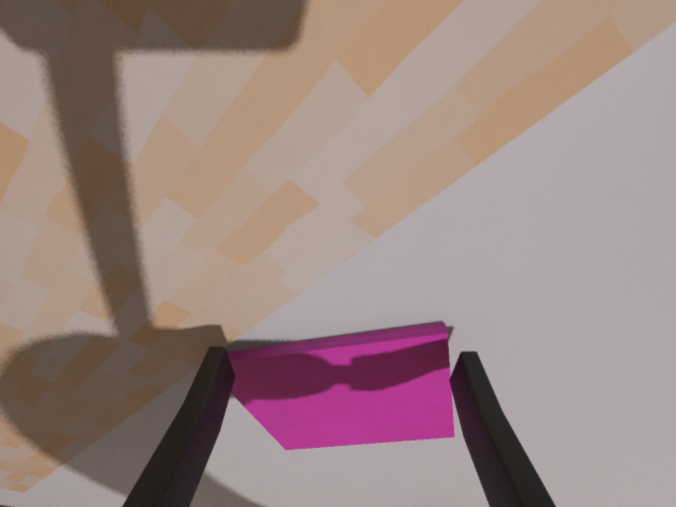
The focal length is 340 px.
Which sits in front relative to the camera, the spot at pixel (x=424, y=445) or the tile near (x=350, y=388)?
the tile near (x=350, y=388)
Tell me how far into the scene the spot at pixel (x=446, y=235) sits, measured from the camera.
0.107 m
Determine whether the spot at pixel (x=439, y=286) is located at a distance greater than 0.07 m from the camera. (yes/no)
yes
Give the 3D distance separating the tile near (x=350, y=388) and the spot at pixel (x=51, y=321).
0.130 m
What's the range from the camera to the spot at pixel (x=437, y=42)?
0.071 m
Which of the two, the spot at pixel (x=51, y=321) or the spot at pixel (x=257, y=17), is further from the camera?
the spot at pixel (x=51, y=321)
What distance separates the spot at pixel (x=353, y=303) from the camera?
0.129 m
In three-dimensional space, how far apart are the spot at pixel (x=446, y=235) and the spot at pixel (x=257, y=17)?
0.076 m
